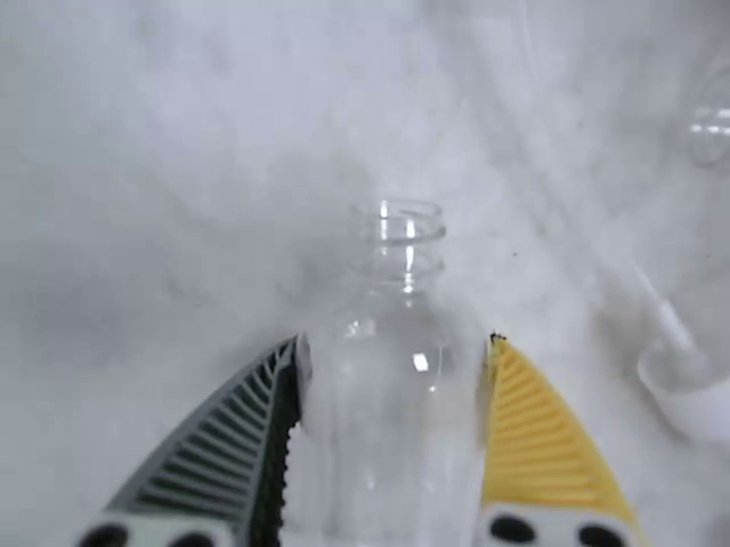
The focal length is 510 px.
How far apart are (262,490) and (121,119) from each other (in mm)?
90

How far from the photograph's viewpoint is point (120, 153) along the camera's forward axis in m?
0.12

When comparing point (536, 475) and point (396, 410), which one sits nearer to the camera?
point (536, 475)

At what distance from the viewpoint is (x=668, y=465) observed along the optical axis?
0.15 metres

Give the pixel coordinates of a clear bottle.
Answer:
(410,262)

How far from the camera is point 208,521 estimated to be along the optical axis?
2.91 inches

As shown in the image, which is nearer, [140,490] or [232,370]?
[140,490]

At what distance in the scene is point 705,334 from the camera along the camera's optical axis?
0.434ft

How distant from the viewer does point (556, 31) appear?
4.39 inches

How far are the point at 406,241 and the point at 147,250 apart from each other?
0.07 m

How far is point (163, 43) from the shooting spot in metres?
0.12

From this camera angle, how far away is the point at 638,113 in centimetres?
11.6

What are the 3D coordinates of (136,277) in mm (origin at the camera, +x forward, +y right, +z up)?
(133, -59, -1)

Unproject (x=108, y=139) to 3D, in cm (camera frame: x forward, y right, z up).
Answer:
(12.2, -6.1, 3.2)

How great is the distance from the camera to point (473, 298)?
5.18 inches

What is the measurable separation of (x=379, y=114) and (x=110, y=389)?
0.342 ft

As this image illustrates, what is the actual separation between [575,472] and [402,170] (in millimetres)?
73
